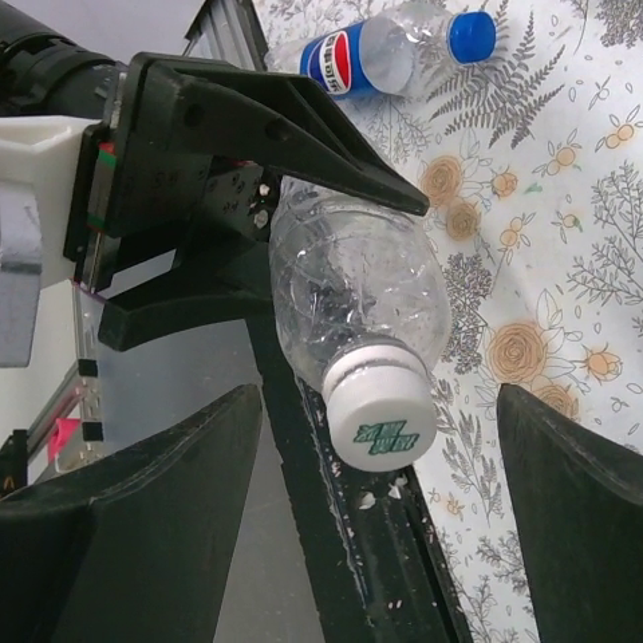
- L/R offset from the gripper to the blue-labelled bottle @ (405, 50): right by 0.6 inches
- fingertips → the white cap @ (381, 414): 0.5 inches
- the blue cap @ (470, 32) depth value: 13.4 inches
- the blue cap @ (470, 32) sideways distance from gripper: right by 2.2 inches
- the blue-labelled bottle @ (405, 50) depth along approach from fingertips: 13.3 inches
